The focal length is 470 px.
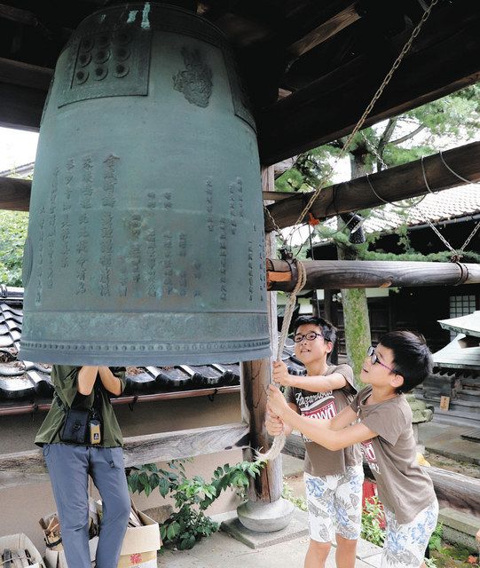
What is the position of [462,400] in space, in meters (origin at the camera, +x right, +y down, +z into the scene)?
(5.56, 2.91, 11.85)

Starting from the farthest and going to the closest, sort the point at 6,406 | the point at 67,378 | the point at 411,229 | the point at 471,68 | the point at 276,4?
the point at 411,229
the point at 6,406
the point at 67,378
the point at 276,4
the point at 471,68

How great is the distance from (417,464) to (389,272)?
155 centimetres

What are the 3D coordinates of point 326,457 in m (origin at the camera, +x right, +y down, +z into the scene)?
(0.52, 1.04, 2.85)

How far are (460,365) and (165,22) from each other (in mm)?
6879

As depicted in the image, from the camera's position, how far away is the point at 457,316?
446 inches

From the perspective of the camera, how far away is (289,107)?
8.61 feet

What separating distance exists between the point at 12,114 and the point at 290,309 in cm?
208

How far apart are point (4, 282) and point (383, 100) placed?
14.0 m

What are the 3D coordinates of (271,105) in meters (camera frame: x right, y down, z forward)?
(0.19, -1.08, 2.88)

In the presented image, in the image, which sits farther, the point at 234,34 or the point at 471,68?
the point at 234,34

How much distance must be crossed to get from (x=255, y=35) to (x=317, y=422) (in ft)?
6.65

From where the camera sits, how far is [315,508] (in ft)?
9.43

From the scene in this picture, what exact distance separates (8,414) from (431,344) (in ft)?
34.1

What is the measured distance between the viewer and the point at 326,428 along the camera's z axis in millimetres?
2367

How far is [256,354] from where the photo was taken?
1.60m

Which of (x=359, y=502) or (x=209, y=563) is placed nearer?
(x=359, y=502)

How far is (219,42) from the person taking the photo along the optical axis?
1.76 metres

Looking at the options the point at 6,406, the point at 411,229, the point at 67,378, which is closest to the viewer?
the point at 67,378

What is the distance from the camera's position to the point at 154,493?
5.23 metres

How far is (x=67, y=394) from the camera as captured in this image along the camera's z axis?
9.16ft

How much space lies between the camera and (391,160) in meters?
7.23

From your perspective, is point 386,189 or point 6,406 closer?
point 386,189
